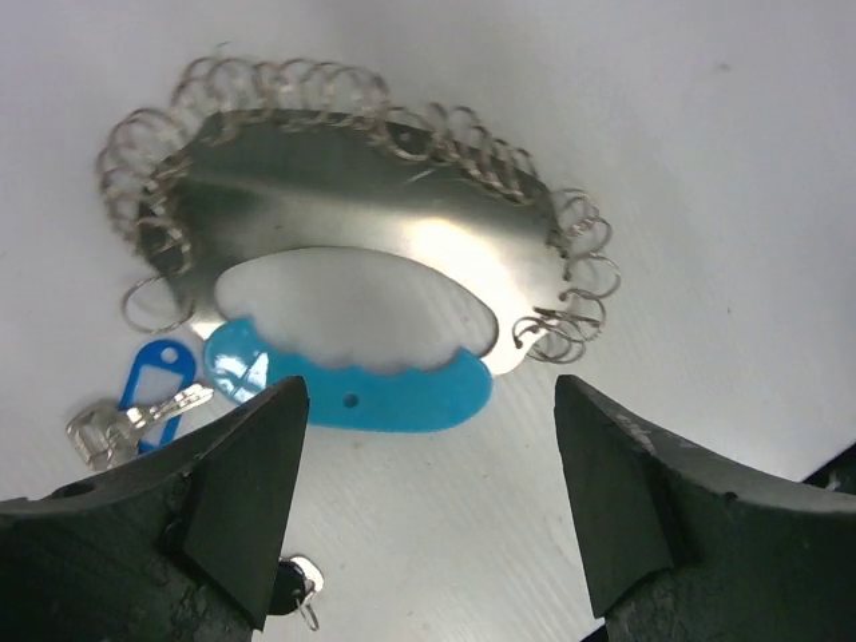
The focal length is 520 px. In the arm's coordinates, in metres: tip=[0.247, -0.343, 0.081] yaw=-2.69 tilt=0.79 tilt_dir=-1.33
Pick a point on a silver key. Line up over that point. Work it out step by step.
Silver key: at (104, 434)
Where the gripper would land: (396, 349)
Error right in the image ≈ -0.112 m
Error up in the image ≈ -0.029 m
Image right, in the arm's axes = (cos(yaw), sin(yaw)) = (cos(-2.69), sin(-2.69)) = (-0.900, -0.436)
Image up, in the arm's axes = (-sin(yaw), cos(yaw)) = (0.436, -0.900)
Move = error right × image right + error up × image up = -0.112 × (-0.900, -0.436) + (-0.029) × (0.436, -0.900) = (0.088, 0.075) m
Target = tip + move = (0.247, -0.343) + (0.088, 0.075) = (0.335, -0.268) m
Distance to move = √(0.088² + 0.075²) = 0.116 m
Lined up before the move (within 0.02 m)? 0.116 ≥ 0.02, so no
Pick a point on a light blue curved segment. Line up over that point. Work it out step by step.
Light blue curved segment: at (349, 397)
Where the gripper would land: (396, 349)
Error right in the image ≈ -0.019 m
Error up in the image ≈ -0.019 m
Image right, in the arm's axes = (cos(yaw), sin(yaw)) = (cos(-2.69), sin(-2.69)) = (-0.900, -0.436)
Image up, in the arm's axes = (-sin(yaw), cos(yaw)) = (0.436, -0.900)
Move = error right × image right + error up × image up = -0.019 × (-0.900, -0.436) + (-0.019) × (0.436, -0.900) = (0.009, 0.025) m
Target = tip + move = (0.247, -0.343) + (0.009, 0.025) = (0.256, -0.318) m
Distance to move = √(0.009² + 0.025²) = 0.027 m
Lined up before the move (within 0.02 m)? 0.027 ≥ 0.02, so no
